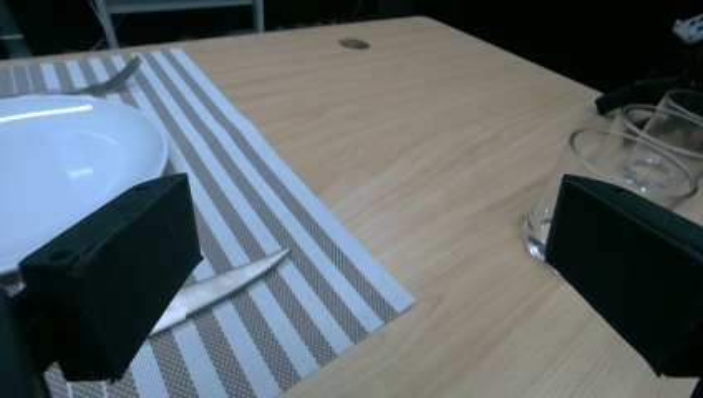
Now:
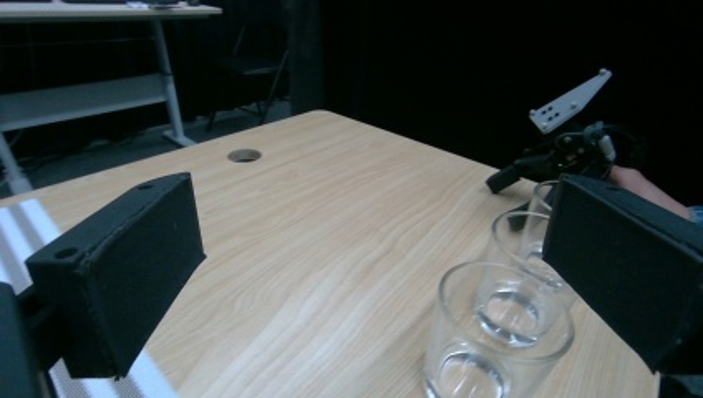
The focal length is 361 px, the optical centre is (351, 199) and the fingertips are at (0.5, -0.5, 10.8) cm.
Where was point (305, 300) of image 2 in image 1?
[418, 159]
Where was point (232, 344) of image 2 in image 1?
[358, 176]
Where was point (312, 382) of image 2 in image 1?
[426, 213]
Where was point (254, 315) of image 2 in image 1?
[374, 161]
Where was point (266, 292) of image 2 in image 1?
[383, 147]
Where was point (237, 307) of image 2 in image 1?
[359, 153]
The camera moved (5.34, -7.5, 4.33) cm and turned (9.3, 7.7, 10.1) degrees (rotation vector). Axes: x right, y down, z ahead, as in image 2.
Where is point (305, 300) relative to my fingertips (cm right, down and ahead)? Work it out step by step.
Match in image 1: (418, 159)
Lens distortion: small
With the camera's turn undone = (418, 159) rotated by (-9.3, -7.7, -10.1) degrees = (366, 211)
Disparity in y = 211 - 300 = -89 px
Pixels from centre = 211 - 199 = 12 px
Depth = (focal length * move down - pixels from centre * move ahead) / disparity = (361 * (-7.5) - 12 * 4.33) / (-89) = (-2707.5 - 51.96) / (-89) = -2759.46 / (-89) = 31.0 cm
Right of the camera = (x - centre x) * depth / focal length = (305 - 351) * 31.0 / 361 = -4.0 cm
Down from the camera = (y - centre y) * depth / focal length = (300 - 199) * 31.0 / 361 = 8.7 cm
From the fingertips = (right, down, depth) - fingertips = (-4.0, 8.7, 31.0) - (0.5, -0.5, 10.8) = (-4.5, 9.2, 20.2) cm
Is that point where the fingertips would close? no
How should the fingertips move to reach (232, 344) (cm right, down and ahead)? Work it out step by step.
Match in image 1: (358, 176)
Lens distortion: small
With the camera's turn undone = (358, 176) rotated by (-9.3, -7.7, -10.1) degrees = (310, 238)
Disparity in y = 238 - 344 = -106 px
Pixels from centre = 238 - 199 = 39 px
Depth = (focal length * move down - pixels from centre * move ahead) / disparity = (361 * (-7.5) - 39 * 4.33) / (-106) = (-2707.5 - 168.87) / (-106) = -2876.37 / (-106) = 27.1 cm
Right of the camera = (x - centre x) * depth / focal length = (232 - 351) * 27.1 / 361 = -8.9 cm
Down from the camera = (y - centre y) * depth / focal length = (344 - 199) * 27.1 / 361 = 10.9 cm
From the fingertips = (right, down, depth) - fingertips = (-8.9, 10.9, 27.1) - (0.5, -0.5, 10.8) = (-9.4, 11.4, 16.3) cm
Is that point where the fingertips would close? no
